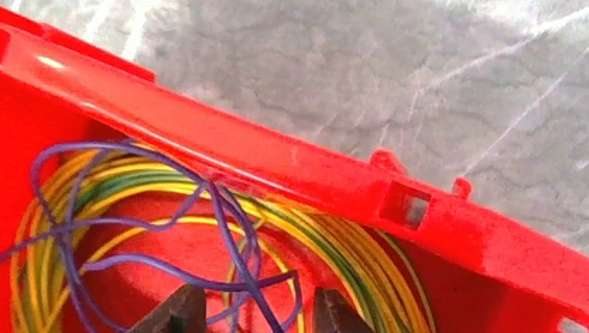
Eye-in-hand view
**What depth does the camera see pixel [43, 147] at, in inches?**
around 7.2 inches

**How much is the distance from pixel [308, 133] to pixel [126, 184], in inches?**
around 2.3 inches

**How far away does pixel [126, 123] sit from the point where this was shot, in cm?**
around 11.7 centimetres

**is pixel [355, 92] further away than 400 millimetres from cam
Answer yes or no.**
no

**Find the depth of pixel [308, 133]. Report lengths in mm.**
around 187 millimetres

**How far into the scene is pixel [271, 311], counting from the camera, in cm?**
around 18.3 centimetres

